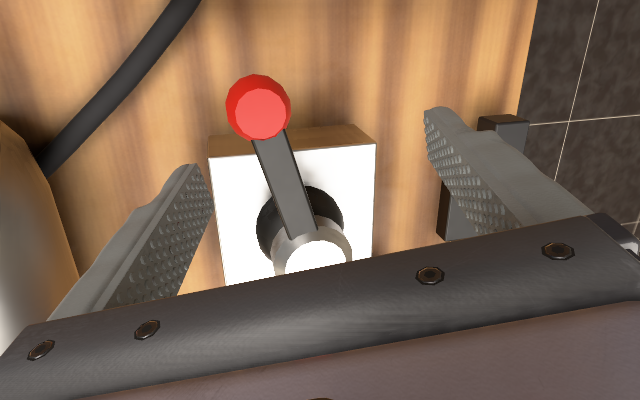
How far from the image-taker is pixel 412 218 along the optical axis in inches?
14.39

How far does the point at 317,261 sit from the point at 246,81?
10.6cm

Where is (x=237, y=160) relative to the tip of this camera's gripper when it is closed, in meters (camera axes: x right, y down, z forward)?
(-0.048, -0.007, 0.068)

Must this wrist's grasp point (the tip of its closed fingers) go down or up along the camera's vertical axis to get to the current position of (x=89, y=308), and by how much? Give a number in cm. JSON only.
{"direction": "down", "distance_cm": 4.4}

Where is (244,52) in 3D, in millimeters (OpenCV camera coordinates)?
(-51, -100, 276)

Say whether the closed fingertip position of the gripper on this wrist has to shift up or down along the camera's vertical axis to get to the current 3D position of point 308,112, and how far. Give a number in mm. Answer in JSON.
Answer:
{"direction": "up", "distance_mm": 47}

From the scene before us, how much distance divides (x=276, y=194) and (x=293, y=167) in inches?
0.68

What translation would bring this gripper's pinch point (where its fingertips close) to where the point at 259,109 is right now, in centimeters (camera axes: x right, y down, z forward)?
(-2.5, -2.5, 0.6)

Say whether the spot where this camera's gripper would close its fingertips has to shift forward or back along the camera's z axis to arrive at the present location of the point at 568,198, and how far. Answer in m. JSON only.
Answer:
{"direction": "back", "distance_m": 0.089}

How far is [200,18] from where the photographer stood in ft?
0.859

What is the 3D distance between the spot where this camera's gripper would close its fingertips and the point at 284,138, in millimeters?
27

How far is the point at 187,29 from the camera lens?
26.3 cm

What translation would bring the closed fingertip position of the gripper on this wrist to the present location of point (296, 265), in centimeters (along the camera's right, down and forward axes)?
(-1.0, 5.5, 4.7)

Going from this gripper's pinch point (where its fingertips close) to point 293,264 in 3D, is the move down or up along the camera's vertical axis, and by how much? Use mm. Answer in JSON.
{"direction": "down", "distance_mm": 54}

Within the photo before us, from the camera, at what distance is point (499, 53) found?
0.320 m

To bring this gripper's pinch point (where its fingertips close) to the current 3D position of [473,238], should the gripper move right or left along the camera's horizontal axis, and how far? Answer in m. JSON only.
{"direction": "right", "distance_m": 0.031}

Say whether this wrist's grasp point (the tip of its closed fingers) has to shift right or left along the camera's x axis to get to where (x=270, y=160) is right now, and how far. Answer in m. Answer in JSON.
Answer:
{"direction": "left", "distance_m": 0.022}

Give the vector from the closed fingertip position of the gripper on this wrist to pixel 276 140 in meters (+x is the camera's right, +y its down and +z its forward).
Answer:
(-0.019, -0.012, 0.018)

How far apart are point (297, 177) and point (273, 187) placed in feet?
0.044

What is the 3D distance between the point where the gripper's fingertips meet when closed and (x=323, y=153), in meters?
0.080
